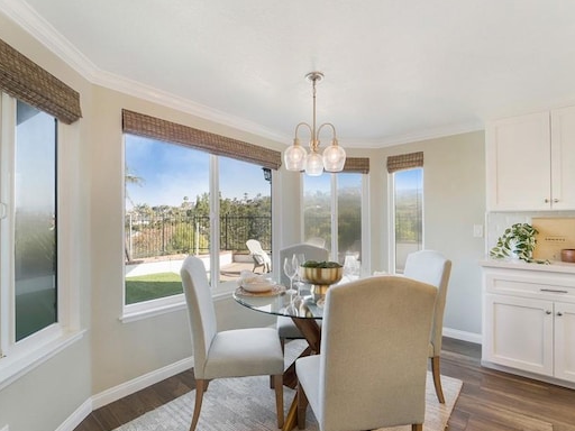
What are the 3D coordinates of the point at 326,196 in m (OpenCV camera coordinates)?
(0.52, -0.25, 3.95)

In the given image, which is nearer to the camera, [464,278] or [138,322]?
[138,322]

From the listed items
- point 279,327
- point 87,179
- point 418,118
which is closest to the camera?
point 87,179

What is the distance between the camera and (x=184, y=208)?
2.74m

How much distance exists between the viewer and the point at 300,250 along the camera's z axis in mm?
2915

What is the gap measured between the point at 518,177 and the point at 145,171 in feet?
11.1

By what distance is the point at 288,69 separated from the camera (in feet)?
6.62

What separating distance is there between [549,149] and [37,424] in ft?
13.7

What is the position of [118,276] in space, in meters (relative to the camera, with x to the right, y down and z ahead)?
(-1.28, 0.46, 2.16)

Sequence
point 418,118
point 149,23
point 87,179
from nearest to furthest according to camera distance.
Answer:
point 149,23 → point 87,179 → point 418,118

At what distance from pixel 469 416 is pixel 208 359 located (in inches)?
70.9

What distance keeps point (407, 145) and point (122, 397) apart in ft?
12.7

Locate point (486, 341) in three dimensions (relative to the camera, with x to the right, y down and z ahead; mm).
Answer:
(1794, 1143, 2649)

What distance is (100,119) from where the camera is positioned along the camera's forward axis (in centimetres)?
208

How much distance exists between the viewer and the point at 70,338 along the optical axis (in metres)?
1.74

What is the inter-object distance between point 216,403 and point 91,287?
3.97 feet

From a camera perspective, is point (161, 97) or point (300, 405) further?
point (161, 97)

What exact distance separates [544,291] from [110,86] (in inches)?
148

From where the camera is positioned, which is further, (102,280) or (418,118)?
(418,118)

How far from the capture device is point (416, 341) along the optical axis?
1348mm

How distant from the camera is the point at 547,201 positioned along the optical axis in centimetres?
264

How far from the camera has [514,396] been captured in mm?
2212

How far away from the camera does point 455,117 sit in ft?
9.98
